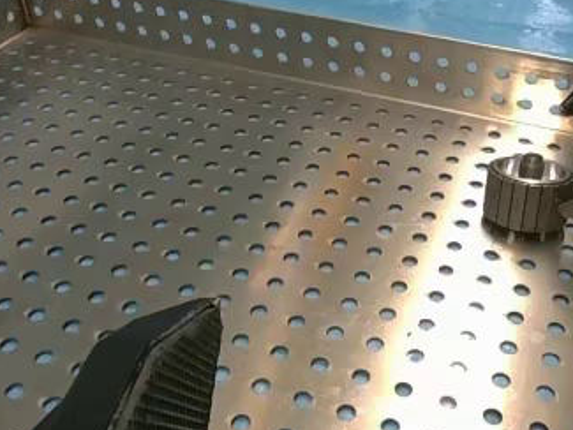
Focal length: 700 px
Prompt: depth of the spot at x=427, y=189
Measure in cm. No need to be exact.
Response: about 30 centimetres

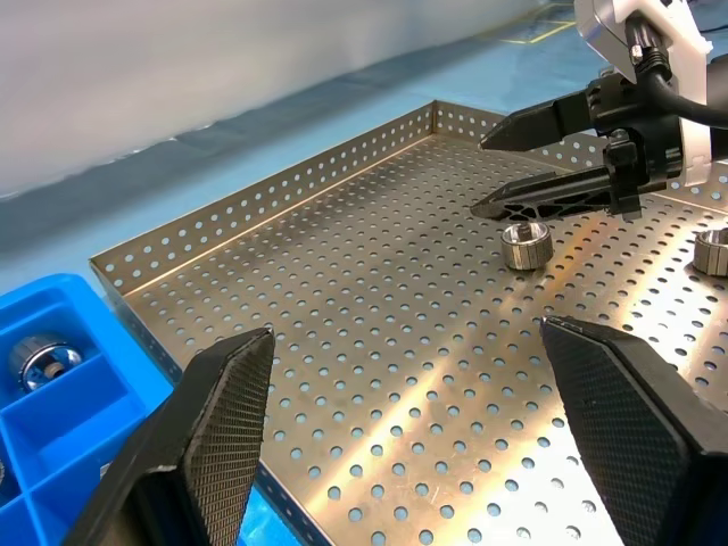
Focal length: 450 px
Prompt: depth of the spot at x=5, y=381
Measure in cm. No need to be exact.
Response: about 24 centimetres

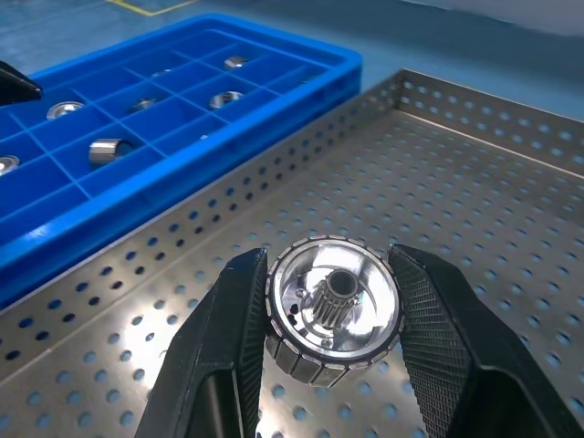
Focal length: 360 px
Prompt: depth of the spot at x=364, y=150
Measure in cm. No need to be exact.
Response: about 34 centimetres

